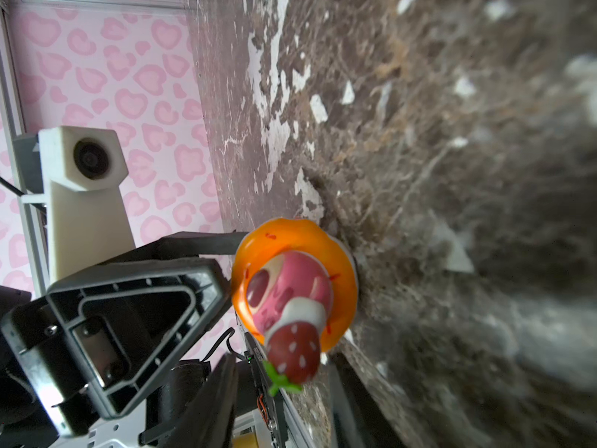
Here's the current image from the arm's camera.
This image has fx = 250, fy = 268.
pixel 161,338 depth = 13.6 centimeters.
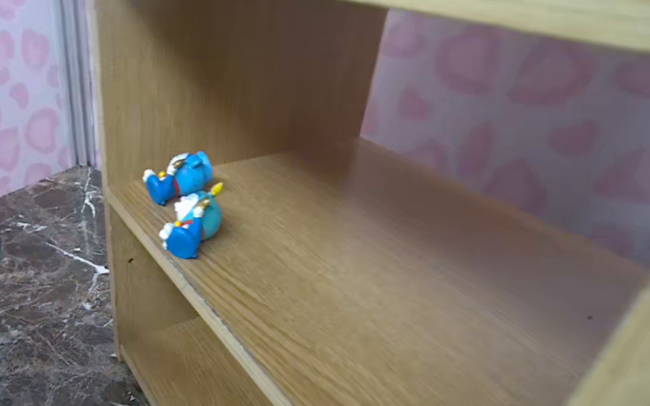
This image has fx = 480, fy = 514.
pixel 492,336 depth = 26.9 centimeters.
